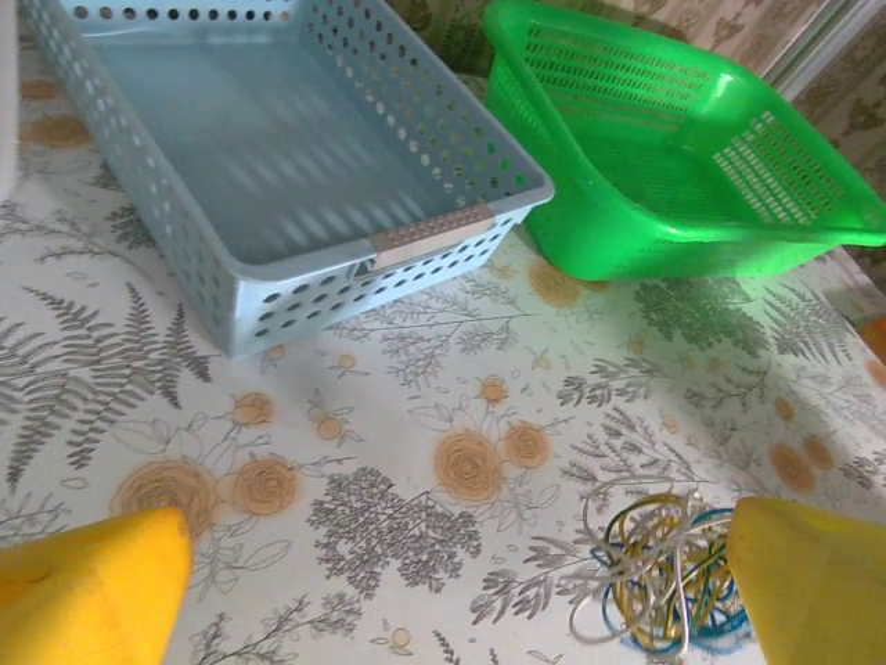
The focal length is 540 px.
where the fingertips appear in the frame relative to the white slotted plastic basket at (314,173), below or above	Below
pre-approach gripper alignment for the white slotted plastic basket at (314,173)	Left: 9.5 cm; up: 0.8 cm
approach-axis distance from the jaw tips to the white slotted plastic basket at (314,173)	31.4 cm
